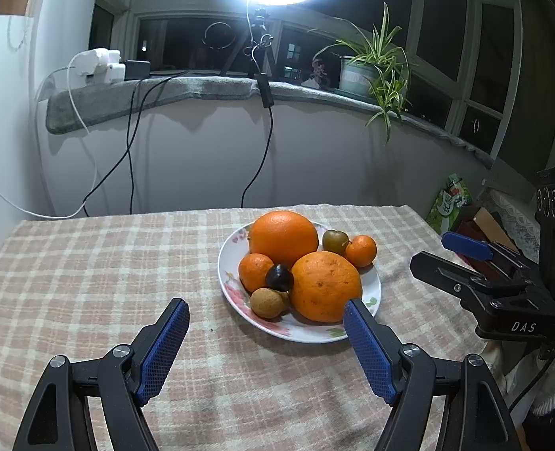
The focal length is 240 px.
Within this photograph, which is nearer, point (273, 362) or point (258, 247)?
point (273, 362)

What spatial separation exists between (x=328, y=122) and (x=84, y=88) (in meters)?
0.513

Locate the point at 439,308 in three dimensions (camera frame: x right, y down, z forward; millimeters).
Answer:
(222, 109, 266)

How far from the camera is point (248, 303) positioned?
0.212 meters

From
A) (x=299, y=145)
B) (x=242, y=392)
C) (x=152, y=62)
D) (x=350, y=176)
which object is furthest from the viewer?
(x=152, y=62)

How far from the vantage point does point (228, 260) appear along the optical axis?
24.6 centimetres

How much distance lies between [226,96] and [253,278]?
34.9 cm

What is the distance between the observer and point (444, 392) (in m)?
0.056

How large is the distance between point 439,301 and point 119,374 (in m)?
0.361

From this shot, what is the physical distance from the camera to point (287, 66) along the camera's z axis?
1.030 metres

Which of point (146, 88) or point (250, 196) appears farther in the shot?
point (250, 196)

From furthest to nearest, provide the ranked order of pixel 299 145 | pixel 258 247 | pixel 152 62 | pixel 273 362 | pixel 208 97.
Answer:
1. pixel 152 62
2. pixel 299 145
3. pixel 208 97
4. pixel 258 247
5. pixel 273 362

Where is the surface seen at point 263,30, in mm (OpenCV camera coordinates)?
(-25, -442, 422)

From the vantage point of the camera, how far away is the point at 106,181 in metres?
0.414

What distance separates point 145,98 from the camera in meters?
0.350

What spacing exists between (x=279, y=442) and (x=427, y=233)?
449 mm

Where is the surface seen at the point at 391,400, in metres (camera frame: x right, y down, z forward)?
(0.038, 0.055, 0.057)

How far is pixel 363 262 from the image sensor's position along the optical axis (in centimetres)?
25.8

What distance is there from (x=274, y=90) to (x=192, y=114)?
6.38 inches

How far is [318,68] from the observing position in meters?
1.004

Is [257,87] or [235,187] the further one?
[235,187]

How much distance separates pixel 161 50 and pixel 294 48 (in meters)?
0.651

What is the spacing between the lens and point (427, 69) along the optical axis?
1.146 meters
